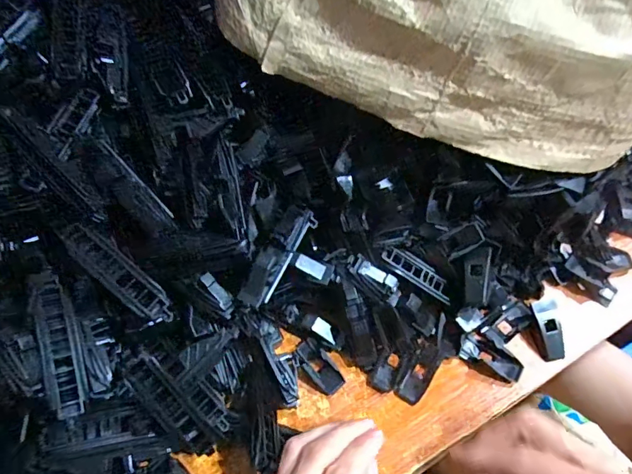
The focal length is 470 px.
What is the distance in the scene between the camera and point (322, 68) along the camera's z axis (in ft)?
0.933

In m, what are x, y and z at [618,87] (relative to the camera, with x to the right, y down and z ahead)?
(0.170, -0.084, 0.262)

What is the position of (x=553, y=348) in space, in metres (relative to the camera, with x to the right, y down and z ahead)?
(0.163, 0.076, 0.319)

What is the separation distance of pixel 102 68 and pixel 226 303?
169 millimetres

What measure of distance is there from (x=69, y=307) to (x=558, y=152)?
0.315m

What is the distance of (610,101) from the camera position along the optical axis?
271 mm

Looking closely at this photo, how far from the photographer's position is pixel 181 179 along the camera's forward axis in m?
0.305

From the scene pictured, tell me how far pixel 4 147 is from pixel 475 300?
316 millimetres

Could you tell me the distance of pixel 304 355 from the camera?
33.1cm

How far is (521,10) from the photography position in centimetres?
24.1

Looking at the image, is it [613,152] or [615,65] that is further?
[613,152]

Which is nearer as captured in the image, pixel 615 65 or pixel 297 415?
pixel 615 65

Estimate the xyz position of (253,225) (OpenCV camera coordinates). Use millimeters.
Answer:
(-43, -8, 317)

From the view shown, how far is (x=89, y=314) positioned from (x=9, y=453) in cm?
8.4

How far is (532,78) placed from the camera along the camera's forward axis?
26.2 centimetres

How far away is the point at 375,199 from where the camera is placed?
33.4 cm

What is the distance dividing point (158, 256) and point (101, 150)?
0.073 m

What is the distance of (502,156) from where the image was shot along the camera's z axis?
300 millimetres

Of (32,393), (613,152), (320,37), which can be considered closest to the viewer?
(32,393)

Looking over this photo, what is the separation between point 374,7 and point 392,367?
0.230 meters

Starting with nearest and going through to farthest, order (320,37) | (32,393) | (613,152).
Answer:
(32,393)
(320,37)
(613,152)

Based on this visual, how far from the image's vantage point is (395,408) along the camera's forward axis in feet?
1.033

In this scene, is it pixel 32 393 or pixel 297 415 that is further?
pixel 297 415
